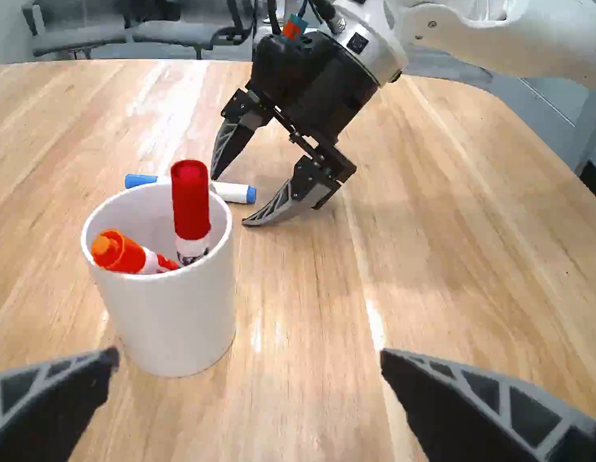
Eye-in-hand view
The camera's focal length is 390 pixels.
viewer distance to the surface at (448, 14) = 28.2 cm
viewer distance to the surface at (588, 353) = 28.0 cm
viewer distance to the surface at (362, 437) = 22.2 cm
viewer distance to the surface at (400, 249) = 35.2 cm
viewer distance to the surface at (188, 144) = 47.2 cm
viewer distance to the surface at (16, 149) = 44.6 cm
